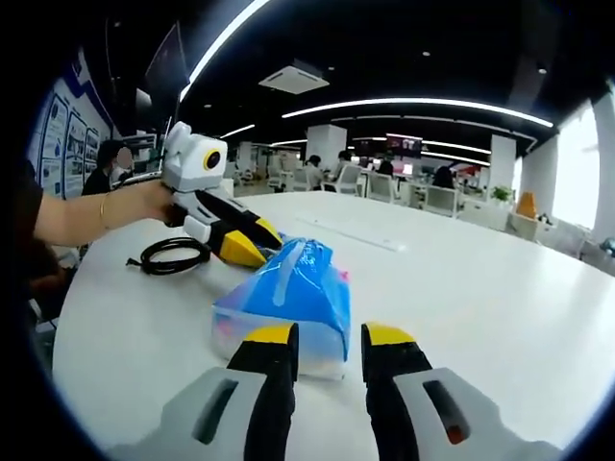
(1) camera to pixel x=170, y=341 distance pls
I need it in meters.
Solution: 0.124
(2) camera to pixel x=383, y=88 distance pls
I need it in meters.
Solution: 3.054
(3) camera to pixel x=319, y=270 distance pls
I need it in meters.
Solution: 0.154
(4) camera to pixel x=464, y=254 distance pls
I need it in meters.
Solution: 0.387
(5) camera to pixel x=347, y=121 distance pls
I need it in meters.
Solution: 4.946
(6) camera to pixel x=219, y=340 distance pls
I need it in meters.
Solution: 0.123
